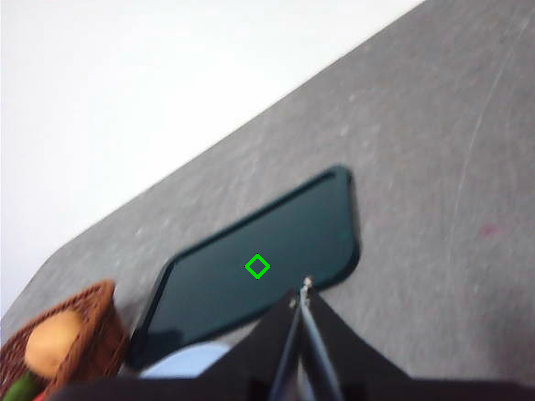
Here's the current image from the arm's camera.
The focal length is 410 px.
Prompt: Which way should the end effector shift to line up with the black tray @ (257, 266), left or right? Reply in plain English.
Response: Left, judging by the image.

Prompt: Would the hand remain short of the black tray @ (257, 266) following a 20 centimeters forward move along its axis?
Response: yes

